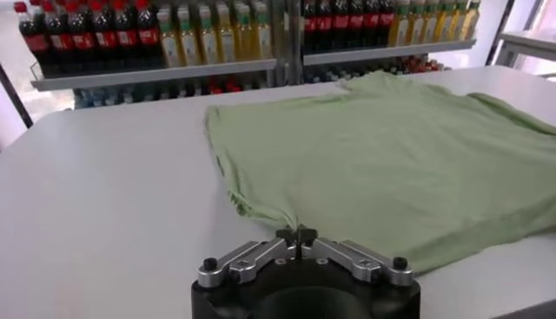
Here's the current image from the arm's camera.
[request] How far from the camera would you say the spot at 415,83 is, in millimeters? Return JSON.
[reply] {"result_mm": 670}
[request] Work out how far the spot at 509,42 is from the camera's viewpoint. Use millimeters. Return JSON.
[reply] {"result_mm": 1188}
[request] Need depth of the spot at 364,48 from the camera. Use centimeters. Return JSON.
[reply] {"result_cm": 124.1}
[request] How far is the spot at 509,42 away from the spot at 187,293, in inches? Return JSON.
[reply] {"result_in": 60.5}
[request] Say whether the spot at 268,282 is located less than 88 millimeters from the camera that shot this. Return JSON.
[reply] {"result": false}
